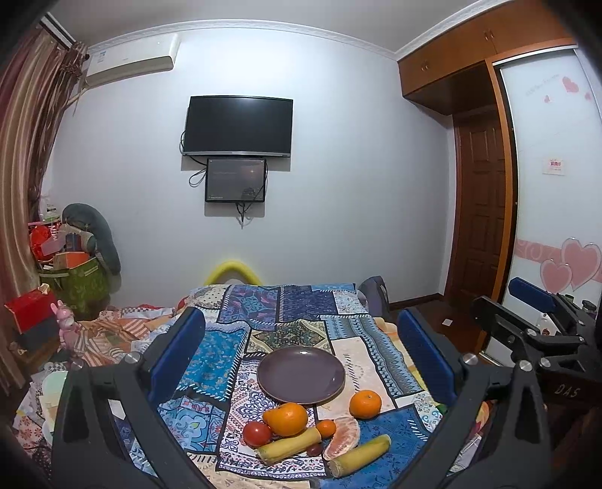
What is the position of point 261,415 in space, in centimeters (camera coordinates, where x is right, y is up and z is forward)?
(-7.5, -32.3, 33.9)

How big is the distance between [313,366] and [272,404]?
5.92 inches

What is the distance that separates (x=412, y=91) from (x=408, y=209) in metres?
1.086

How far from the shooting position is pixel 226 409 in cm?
34.4

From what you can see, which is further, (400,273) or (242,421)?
(400,273)

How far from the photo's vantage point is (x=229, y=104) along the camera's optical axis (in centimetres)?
129.4

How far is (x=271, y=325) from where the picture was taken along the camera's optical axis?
0.701 m

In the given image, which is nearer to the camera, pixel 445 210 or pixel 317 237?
pixel 317 237

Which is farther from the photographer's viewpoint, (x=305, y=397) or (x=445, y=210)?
(x=445, y=210)

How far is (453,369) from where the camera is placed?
64 millimetres

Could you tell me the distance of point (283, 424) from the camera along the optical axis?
10.78 inches

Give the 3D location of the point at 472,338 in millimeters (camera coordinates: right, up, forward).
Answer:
(1400, -789, 1398)

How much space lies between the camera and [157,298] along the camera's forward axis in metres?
1.424

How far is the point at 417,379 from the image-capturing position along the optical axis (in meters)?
0.432

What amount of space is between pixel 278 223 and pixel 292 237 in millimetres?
137

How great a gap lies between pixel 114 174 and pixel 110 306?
0.954m

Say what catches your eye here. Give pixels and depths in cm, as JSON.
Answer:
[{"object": "purple plate", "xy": [301, 376], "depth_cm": 45.8}]

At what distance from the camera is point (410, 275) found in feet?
6.620
